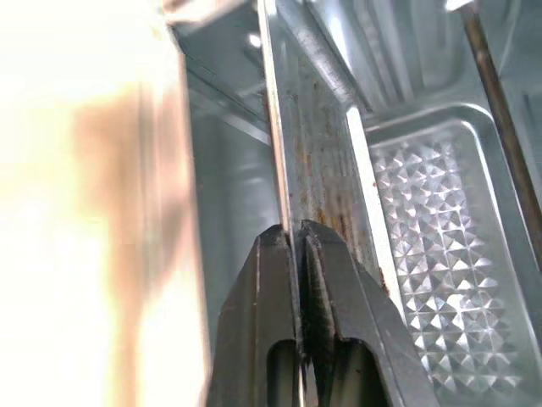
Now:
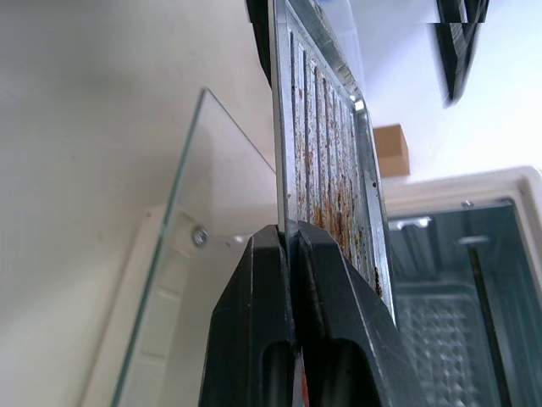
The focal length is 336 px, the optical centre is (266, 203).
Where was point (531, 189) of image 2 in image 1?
out of view
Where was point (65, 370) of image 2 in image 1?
out of view
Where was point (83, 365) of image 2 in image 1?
out of view
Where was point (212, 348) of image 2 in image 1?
on the gripper
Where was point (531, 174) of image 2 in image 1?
out of view
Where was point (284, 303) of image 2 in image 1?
on the gripper
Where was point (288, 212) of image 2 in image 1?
moved
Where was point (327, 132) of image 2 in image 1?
moved
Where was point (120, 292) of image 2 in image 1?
out of view
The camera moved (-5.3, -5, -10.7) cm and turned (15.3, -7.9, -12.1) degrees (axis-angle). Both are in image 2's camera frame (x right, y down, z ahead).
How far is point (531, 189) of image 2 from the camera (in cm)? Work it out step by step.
In image 1: out of view, so can't triangulate
Depth by eye ≈ 20.6 cm
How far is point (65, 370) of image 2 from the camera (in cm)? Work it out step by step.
In image 1: out of view, so can't triangulate
Depth by eye ≈ 13.7 cm
